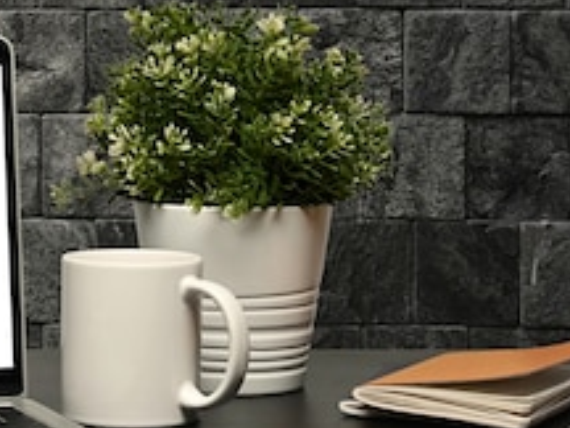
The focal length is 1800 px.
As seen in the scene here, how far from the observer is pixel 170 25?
52.6 inches

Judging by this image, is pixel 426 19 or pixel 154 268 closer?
pixel 154 268

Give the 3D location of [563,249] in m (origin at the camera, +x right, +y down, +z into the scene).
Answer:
(0.42, 0.05, 2.80)

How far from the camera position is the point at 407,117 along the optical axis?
2.78 m

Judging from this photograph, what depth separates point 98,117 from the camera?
1.32 metres

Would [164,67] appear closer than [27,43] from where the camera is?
Yes

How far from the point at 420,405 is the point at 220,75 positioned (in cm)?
28

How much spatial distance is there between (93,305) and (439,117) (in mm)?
1668

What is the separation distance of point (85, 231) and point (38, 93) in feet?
0.73

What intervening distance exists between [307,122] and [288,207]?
0.20 ft

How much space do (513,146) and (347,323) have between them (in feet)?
1.22

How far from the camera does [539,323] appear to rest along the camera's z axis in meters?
2.80

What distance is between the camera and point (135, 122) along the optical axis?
52.2 inches

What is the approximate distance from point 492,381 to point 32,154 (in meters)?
1.57

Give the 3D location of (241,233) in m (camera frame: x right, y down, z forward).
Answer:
(-0.03, 0.01, 1.29)

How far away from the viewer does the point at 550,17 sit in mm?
2795

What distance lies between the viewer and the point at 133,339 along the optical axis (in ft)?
3.81

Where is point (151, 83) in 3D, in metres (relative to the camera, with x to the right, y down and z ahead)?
(-0.10, -0.10, 1.31)

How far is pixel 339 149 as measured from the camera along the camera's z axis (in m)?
1.29

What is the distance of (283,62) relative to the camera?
4.28 ft
